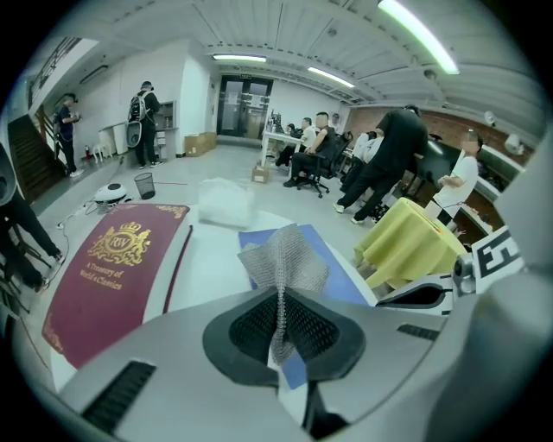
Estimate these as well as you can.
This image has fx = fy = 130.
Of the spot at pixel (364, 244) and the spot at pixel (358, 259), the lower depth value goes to the spot at pixel (364, 244).
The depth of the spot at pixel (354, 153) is 2349 millimetres.
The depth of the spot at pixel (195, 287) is 133 millimetres.
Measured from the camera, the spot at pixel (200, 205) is 207 millimetres away.
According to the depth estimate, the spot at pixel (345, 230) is 1474 millimetres from the camera.
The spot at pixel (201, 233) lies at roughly 197 millimetres from the camera.
